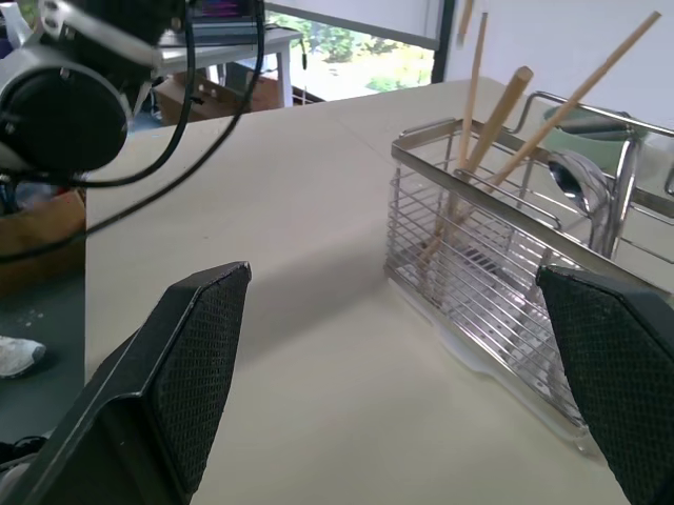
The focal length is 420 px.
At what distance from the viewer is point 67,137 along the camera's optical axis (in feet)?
0.75

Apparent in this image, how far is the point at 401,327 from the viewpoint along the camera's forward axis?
34.0 centimetres

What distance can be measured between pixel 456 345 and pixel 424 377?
40mm

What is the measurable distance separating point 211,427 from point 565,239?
19.1cm

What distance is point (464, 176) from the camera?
0.26 m

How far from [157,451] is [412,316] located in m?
0.31

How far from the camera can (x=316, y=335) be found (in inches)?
13.18

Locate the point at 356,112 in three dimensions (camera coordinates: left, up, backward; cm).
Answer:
(-4.3, 23.9, -70.9)

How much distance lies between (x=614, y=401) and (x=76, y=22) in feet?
0.93

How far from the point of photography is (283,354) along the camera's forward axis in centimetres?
32.0

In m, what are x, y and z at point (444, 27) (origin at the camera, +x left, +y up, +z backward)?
(-0.297, 0.586, -1.078)

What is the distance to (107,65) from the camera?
237 millimetres

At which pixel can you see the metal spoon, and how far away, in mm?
[568,177], 246 mm

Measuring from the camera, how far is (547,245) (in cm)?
21.1

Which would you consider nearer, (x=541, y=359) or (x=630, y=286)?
(x=630, y=286)

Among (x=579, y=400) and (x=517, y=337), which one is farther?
(x=517, y=337)

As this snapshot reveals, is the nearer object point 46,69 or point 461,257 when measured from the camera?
point 46,69

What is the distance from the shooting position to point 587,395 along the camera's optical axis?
8.1cm
